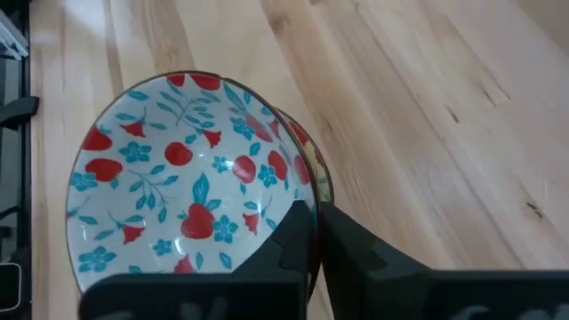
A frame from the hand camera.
How much greater is the camera distance to the top bowl near <186, 178> than to point <237, 107>? Reply in plain English.
Answer:
Compared with point <237, 107>, the top bowl near <186, 178> is farther from the lens by 32 millimetres.
distance camera point <68, 26>
Reply in plain English.
Answer:
Seen from the camera, point <68, 26> lies at a depth of 392 millimetres.
Is point <529, 36> further away from the camera than point <187, 215>?
Answer:
Yep.
Tell me the distance from the viewpoint to point <389, 37>. Reply in plain English.
Answer:
The z-distance from the camera to point <389, 37> is 241 millimetres.
